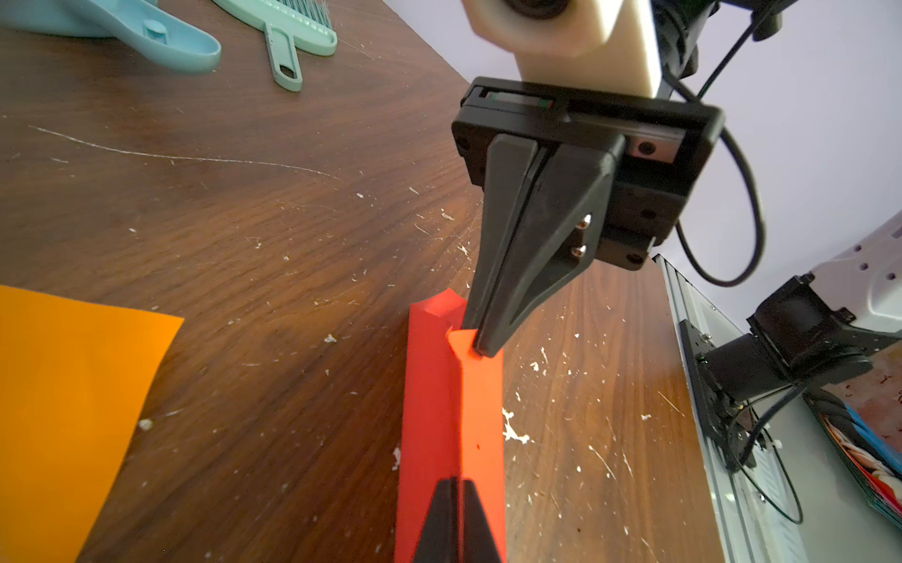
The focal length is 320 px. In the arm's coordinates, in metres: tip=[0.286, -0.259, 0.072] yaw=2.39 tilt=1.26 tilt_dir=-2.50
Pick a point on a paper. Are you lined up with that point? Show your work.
Paper: pixel (80, 353)
Spot straight below the gripper: (386, 521)
Offset right in the picture ~ -0.120 m
Offset up in the picture ~ 0.036 m
Picture right, in the arm's axes = (cos(yaw), sin(yaw)) = (cos(2.39), sin(2.39)) = (-0.731, 0.683)
Picture up, in the arm's axes = (-sin(yaw), cos(yaw)) = (-0.683, -0.731)
Move = offset right * picture right + offset up * picture up = -0.120 * (-0.731, 0.683) + 0.036 * (-0.683, -0.731) = (0.063, -0.108) m
New position = tip + move = (0.286, -0.259) + (0.063, -0.108) = (0.349, -0.367) m
Length of the move = sqrt(0.063**2 + (-0.108)**2) = 0.125 m
Lined up (within 0.02 m)? 0.125 >= 0.02, so no
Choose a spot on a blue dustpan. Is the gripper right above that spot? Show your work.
Blue dustpan: pixel (170, 41)
Spot straight below the gripper: (386, 521)
Offset right in the picture ~ -0.164 m
Offset up in the picture ~ 0.183 m
Picture right, in the arm's axes = (cos(yaw), sin(yaw)) = (cos(2.39), sin(2.39)) = (-0.731, 0.683)
Picture up, in the arm's axes = (-sin(yaw), cos(yaw)) = (-0.683, -0.731)
Move = offset right * picture right + offset up * picture up = -0.164 * (-0.731, 0.683) + 0.183 * (-0.683, -0.731) = (-0.005, -0.246) m
New position = tip + move = (0.286, -0.259) + (-0.005, -0.246) = (0.281, -0.505) m
Length of the move = sqrt((-0.005)**2 + (-0.246)**2) = 0.246 m
Lined up (within 0.02 m)? 0.246 >= 0.02, so no
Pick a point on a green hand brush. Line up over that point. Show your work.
Green hand brush: pixel (296, 24)
Spot straight below the gripper: (386, 521)
Offset right in the picture ~ -0.157 m
Offset up in the picture ~ 0.367 m
Picture right, in the arm's axes = (cos(yaw), sin(yaw)) = (cos(2.39), sin(2.39)) = (-0.731, 0.683)
Picture up, in the arm's axes = (-sin(yaw), cos(yaw)) = (-0.683, -0.731)
Move = offset right * picture right + offset up * picture up = -0.157 * (-0.731, 0.683) + 0.367 * (-0.683, -0.731) = (-0.136, -0.376) m
New position = tip + move = (0.286, -0.259) + (-0.136, -0.376) = (0.150, -0.635) m
Length of the move = sqrt((-0.136)**2 + (-0.376)**2) = 0.400 m
Lined up to begin with (within 0.02 m)? 0.400 >= 0.02, so no
